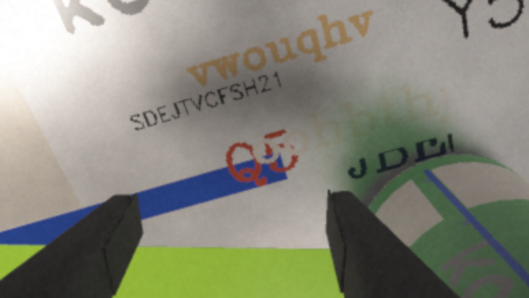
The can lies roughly 8 cm from the fingertips.
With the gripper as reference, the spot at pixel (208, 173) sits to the left.
